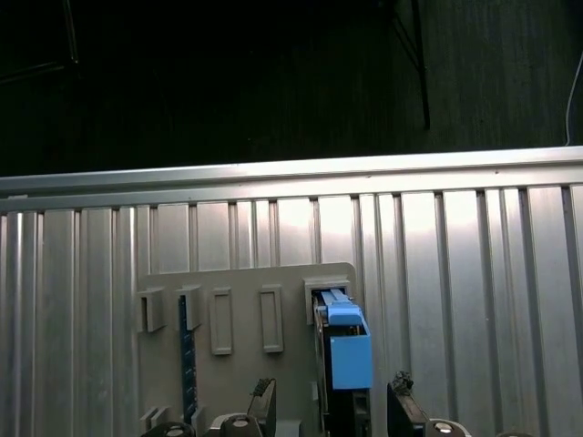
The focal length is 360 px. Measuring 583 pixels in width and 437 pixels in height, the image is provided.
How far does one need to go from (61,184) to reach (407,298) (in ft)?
1.14

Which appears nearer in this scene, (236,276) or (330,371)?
(330,371)

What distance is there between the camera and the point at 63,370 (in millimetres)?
342

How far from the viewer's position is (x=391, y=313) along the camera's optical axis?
340 millimetres

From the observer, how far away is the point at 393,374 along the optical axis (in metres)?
0.34

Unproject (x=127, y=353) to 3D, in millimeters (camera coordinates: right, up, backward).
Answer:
(-156, -125, -340)

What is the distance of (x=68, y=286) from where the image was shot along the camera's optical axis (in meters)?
0.34

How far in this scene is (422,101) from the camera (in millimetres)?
1108

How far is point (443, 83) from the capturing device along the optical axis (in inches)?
43.80

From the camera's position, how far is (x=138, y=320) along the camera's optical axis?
12.39 inches

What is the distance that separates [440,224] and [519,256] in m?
0.08

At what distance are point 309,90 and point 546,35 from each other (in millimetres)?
758

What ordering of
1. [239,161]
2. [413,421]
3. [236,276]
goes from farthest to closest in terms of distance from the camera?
[239,161]
[236,276]
[413,421]

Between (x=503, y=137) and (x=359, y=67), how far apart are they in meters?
0.49

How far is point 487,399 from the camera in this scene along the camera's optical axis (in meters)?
0.34

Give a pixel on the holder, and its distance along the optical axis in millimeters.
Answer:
(226, 322), 328 millimeters

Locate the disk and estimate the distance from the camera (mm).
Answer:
[344, 350], 184 mm

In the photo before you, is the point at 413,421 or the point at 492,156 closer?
the point at 413,421

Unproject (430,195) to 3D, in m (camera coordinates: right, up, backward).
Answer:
(0.133, 0.026, -0.343)
